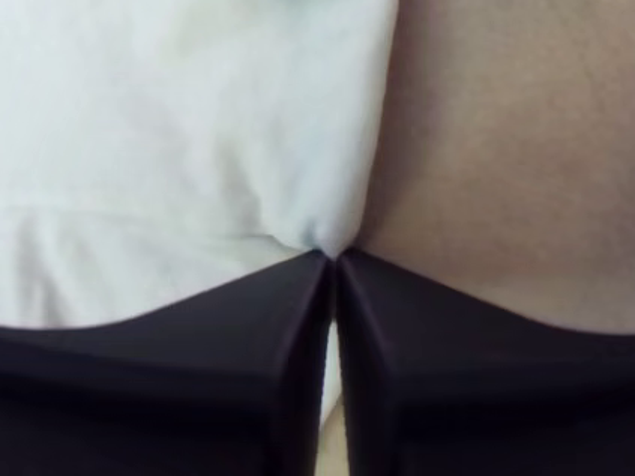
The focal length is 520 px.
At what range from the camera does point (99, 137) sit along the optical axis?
0.127 metres

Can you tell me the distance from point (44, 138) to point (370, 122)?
0.097 m

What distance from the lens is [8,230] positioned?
0.150m

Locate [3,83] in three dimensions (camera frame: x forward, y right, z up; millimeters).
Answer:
(132, -97, 42)

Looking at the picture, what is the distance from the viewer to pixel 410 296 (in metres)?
0.073

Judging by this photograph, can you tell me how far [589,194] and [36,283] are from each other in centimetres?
15.8

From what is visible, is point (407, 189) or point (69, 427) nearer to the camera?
point (69, 427)

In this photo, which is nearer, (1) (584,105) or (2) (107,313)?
(1) (584,105)

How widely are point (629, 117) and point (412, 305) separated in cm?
6.1

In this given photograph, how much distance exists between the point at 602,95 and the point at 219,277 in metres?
0.095

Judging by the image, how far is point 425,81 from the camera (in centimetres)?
9.7

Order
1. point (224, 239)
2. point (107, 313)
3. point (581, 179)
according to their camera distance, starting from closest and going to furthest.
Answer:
point (581, 179)
point (224, 239)
point (107, 313)

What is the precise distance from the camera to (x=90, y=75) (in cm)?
12.0

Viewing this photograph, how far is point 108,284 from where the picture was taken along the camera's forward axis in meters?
0.139

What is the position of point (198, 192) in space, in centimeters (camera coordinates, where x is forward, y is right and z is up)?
(12.0, -2.8, 1.0)

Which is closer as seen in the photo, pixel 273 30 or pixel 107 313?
pixel 273 30

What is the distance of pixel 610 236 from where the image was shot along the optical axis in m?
0.098

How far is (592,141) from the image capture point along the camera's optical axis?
91mm

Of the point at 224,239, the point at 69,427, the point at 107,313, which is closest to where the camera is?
the point at 69,427

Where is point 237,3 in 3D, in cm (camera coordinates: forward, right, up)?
(9.9, -1.7, 4.8)

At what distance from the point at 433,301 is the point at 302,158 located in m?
0.046

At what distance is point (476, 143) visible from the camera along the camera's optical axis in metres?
0.099
